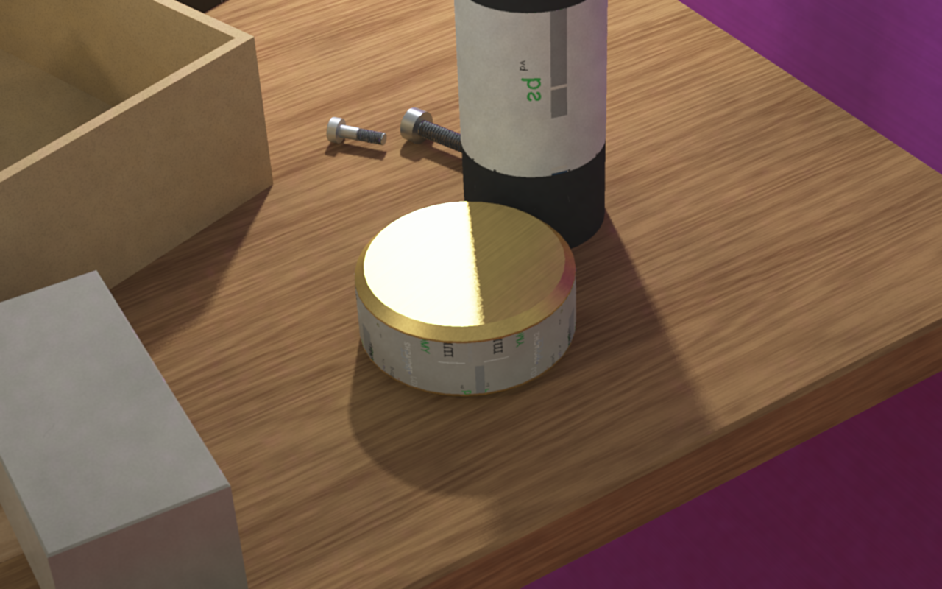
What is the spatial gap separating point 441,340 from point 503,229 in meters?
0.066

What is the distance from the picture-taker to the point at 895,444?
88.3 centimetres

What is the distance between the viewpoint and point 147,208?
0.736 m

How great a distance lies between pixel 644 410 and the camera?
0.670m

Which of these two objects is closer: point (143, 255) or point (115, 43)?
point (143, 255)

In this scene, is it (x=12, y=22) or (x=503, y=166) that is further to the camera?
(x=12, y=22)

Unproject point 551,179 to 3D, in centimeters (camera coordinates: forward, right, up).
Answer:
(72.1, 3.2, 4.6)

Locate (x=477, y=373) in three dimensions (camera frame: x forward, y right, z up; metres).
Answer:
(0.667, 0.002, -0.029)

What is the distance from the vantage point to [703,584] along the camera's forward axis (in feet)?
3.662

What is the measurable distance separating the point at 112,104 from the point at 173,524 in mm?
320

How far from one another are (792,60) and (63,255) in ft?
1.150

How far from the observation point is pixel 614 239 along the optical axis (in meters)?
0.751

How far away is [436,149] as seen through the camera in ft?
2.650

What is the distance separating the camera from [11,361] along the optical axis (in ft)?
2.052

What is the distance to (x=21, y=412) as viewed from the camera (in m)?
0.605

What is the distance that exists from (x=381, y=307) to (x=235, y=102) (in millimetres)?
135

